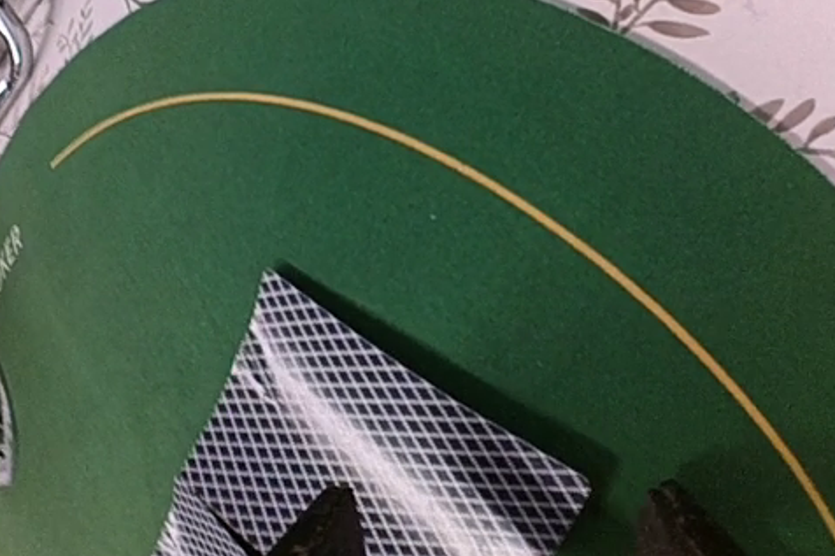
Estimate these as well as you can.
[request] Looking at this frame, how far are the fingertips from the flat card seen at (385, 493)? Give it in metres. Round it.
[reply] 0.03
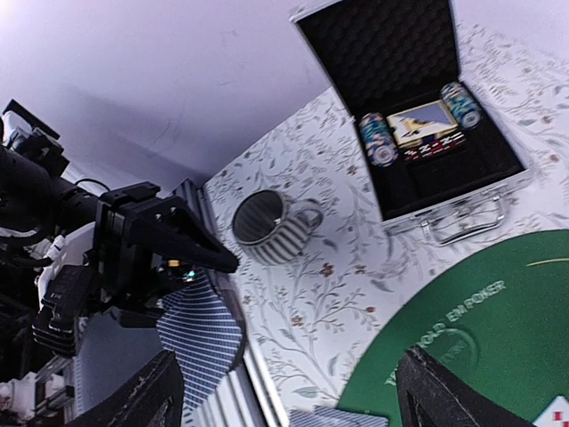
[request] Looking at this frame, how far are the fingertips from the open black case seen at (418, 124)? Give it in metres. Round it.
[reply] 0.40
